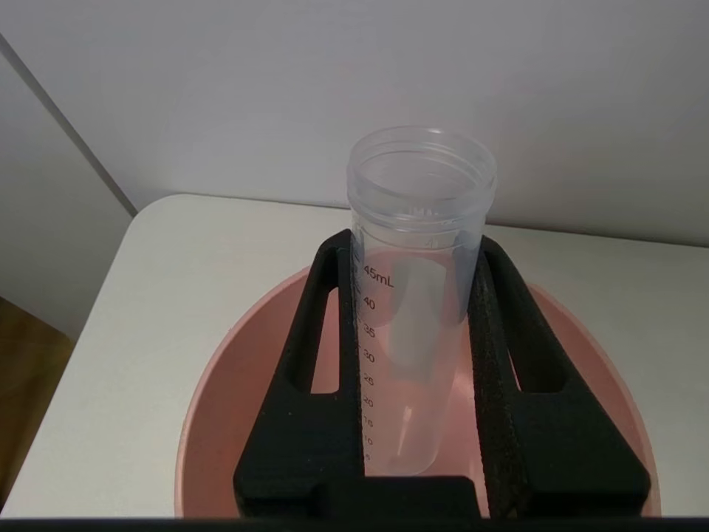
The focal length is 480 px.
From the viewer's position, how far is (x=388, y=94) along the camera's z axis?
0.201m

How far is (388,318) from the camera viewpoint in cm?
11.8

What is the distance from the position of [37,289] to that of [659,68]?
68.6 cm

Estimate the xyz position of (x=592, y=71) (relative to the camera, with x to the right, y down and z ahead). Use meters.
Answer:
(0.091, -0.074, 0.177)

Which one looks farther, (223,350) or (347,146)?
(347,146)

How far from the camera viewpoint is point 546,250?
0.880 feet

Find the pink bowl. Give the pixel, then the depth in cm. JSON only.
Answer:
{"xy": [233, 385], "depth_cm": 17.5}

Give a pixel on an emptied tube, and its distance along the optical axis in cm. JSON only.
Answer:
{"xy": [421, 244], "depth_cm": 10.4}

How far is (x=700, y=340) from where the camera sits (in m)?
0.241

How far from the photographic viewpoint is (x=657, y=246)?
267 millimetres

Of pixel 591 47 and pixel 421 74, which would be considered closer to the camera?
pixel 591 47

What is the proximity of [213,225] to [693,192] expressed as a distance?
0.847ft

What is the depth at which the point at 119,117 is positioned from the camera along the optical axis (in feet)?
0.773

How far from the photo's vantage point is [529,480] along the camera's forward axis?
65mm

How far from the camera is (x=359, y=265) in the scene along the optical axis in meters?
0.116

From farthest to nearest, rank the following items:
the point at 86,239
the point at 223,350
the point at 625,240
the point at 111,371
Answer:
the point at 86,239, the point at 625,240, the point at 111,371, the point at 223,350

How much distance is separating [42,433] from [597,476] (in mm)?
257

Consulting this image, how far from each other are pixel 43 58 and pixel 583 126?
23.6 centimetres

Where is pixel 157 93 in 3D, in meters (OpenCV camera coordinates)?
(-0.090, -0.079, 0.218)
